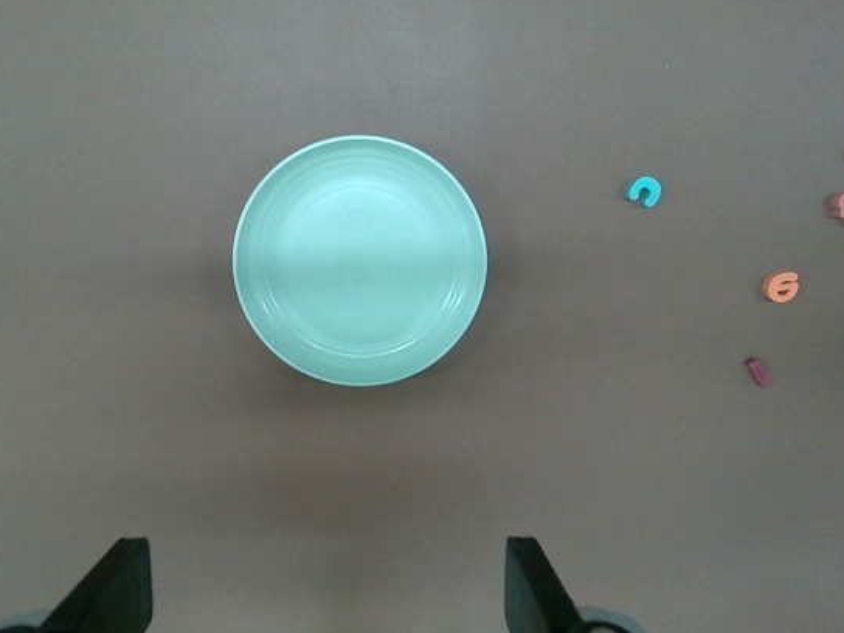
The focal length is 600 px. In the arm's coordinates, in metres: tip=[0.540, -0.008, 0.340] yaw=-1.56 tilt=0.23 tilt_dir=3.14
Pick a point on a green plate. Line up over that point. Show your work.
Green plate: pixel (360, 250)
Going straight down, the gripper lands at: (355, 268)
Offset right in the picture ≈ 0.004 m
Offset up in the picture ≈ 0.015 m
Picture right, in the arm's axes = (cos(yaw), sin(yaw)) = (cos(-1.56), sin(-1.56)) = (0.011, -1.000)
Picture up, in the arm's axes = (-sin(yaw), cos(yaw)) = (1.000, 0.011)
Move = offset right * picture right + offset up * picture up = 0.004 * (0.011, -1.000) + 0.015 * (1.000, 0.011) = (0.015, -0.004) m
Target = tip + move = (0.540, -0.008) + (0.015, -0.004) = (0.555, -0.012) m
Distance to move = sqrt(0.015^2 + (-0.004)^2) = 0.016 m
Already lined up (within 0.02 m)? 0.016 < 0.02, so yes
